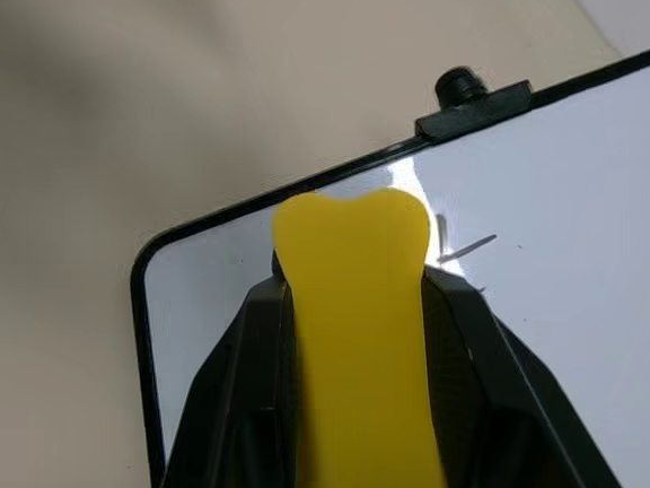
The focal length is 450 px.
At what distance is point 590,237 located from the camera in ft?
0.365

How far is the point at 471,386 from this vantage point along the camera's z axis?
0.217ft

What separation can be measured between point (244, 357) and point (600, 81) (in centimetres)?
12.3

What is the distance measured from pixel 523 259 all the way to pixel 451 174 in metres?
0.028

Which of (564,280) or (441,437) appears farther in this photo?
(564,280)

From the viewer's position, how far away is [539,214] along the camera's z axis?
115 mm

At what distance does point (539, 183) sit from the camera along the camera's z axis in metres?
0.117

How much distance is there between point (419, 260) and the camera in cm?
9.4

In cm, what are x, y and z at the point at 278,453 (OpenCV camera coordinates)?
(-0.7, 3.0, 6.3)

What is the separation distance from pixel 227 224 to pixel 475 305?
71 millimetres

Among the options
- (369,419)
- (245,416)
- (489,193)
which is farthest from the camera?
(489,193)

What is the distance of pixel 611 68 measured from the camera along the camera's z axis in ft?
0.415

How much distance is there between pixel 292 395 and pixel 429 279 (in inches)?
1.38

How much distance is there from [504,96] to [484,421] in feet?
0.304

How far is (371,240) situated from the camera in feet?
0.310

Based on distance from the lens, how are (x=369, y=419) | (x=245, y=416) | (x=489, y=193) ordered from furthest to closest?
1. (x=489, y=193)
2. (x=369, y=419)
3. (x=245, y=416)

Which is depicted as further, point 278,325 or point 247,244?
point 247,244

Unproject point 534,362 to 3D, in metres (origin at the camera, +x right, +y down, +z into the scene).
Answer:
(0.032, 0.018, 0.069)

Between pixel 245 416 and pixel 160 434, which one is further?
pixel 160 434

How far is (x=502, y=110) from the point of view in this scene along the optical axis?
0.123 meters

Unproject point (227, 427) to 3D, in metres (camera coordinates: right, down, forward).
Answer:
(-0.013, 0.025, 0.059)

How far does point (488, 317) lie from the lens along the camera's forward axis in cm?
7.5

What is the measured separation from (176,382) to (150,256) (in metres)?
0.035
